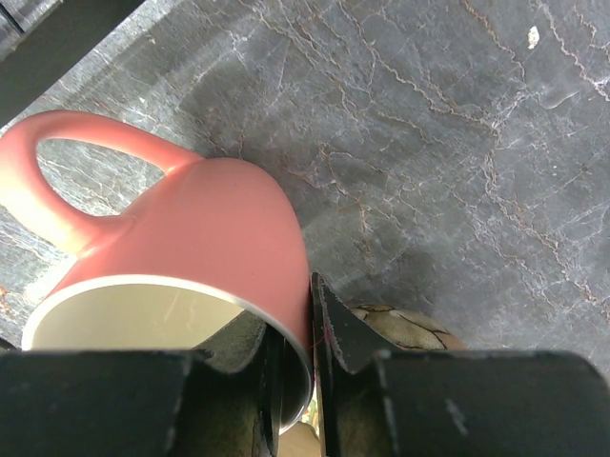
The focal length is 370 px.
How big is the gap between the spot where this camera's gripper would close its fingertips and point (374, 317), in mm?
55

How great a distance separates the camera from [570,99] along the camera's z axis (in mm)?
164

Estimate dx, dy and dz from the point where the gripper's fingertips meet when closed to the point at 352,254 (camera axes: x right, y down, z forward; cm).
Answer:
(2.9, -0.6, 6.2)

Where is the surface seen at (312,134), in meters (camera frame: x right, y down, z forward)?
(0.004, -0.044, 0.174)

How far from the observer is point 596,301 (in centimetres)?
22.9

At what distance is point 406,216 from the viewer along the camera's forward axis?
19.7 cm

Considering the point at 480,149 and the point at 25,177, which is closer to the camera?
the point at 25,177

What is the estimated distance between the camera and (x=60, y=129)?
0.343 feet

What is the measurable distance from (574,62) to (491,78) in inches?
1.33

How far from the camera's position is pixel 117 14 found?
11.7 cm

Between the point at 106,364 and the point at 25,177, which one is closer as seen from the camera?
the point at 106,364

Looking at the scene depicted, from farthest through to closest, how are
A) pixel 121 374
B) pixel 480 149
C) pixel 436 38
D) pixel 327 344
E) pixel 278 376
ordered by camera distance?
1. pixel 480 149
2. pixel 436 38
3. pixel 278 376
4. pixel 327 344
5. pixel 121 374

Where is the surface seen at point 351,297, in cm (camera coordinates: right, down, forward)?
(2.9, 4.2, 22.9)

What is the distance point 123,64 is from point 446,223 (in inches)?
6.80

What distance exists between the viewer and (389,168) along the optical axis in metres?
0.18

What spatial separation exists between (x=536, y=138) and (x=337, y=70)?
0.10 metres

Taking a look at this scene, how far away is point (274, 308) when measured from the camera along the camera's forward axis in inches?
3.90

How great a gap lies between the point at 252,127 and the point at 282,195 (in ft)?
0.12

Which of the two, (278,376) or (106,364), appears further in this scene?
(278,376)

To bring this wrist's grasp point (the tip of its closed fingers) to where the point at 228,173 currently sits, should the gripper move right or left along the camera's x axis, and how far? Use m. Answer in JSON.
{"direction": "left", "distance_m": 0.027}

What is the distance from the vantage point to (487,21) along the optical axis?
0.484 feet

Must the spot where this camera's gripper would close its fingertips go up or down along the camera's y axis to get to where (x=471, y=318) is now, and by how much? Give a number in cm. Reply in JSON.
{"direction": "down", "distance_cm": 3.7}

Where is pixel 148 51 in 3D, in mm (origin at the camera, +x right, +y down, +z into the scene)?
(-65, -74, 155)

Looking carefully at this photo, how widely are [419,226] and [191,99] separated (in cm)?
13.1

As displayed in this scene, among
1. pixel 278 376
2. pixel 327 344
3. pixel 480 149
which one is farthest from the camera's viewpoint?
pixel 480 149

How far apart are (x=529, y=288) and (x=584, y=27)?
14.2 cm

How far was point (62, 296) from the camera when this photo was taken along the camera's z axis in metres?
0.09
